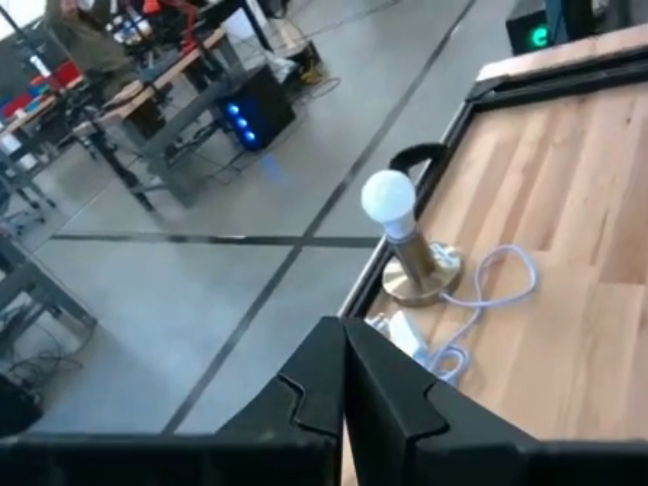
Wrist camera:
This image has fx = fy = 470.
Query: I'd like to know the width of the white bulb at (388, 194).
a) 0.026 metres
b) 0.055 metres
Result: b) 0.055 metres
